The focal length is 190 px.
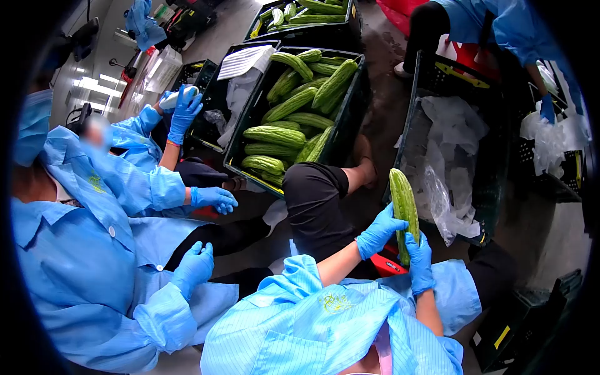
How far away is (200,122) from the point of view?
96.7 cm

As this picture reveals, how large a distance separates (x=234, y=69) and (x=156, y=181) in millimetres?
696

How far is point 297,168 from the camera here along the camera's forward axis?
459mm

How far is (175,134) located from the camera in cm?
53.5

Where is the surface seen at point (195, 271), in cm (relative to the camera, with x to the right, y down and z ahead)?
(-23.4, 17.4, 33.6)

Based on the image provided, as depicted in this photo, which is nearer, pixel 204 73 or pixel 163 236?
pixel 163 236

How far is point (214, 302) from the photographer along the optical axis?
49.0 cm

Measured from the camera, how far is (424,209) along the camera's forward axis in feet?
2.029

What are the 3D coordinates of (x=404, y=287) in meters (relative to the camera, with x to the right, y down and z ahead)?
(0.270, 0.263, 0.420)

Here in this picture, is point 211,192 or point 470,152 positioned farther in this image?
point 470,152

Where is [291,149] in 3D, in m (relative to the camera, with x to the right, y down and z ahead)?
(-0.051, -0.152, 0.721)

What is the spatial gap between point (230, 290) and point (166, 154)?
53.2 centimetres

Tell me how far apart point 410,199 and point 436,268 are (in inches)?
8.90

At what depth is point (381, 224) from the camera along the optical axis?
1.334ft

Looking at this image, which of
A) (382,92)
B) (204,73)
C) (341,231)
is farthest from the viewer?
(204,73)

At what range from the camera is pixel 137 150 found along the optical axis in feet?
1.866

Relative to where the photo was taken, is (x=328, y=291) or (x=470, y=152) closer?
(x=328, y=291)

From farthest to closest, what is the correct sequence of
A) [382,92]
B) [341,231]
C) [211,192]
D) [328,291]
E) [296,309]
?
[382,92] → [211,192] → [341,231] → [328,291] → [296,309]

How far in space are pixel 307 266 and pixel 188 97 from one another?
2.023 feet

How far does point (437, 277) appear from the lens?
387mm

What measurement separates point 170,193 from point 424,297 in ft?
2.304

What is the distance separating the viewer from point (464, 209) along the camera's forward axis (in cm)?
55.0

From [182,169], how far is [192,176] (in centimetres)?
5.0
